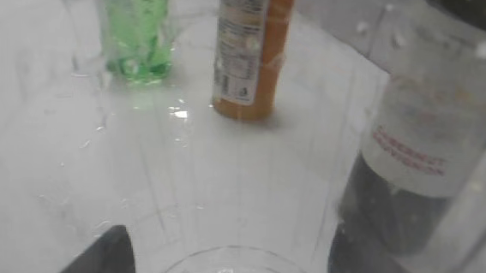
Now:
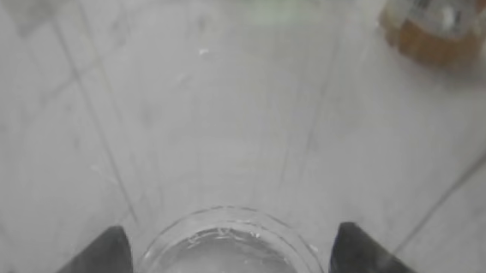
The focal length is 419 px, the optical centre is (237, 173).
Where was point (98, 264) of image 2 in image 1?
on the gripper
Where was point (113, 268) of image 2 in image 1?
on the gripper
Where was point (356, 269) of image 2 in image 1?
on the gripper
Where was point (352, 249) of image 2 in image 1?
on the gripper
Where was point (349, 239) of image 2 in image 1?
on the gripper
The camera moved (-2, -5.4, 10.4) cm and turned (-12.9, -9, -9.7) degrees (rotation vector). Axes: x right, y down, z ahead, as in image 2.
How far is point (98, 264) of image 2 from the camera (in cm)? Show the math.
Match in image 1: it moves with the camera, so can't triangulate
Depth: about 9.6 cm
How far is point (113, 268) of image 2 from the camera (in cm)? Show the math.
Match in image 1: it moves with the camera, so can't triangulate
Depth: about 10.3 cm
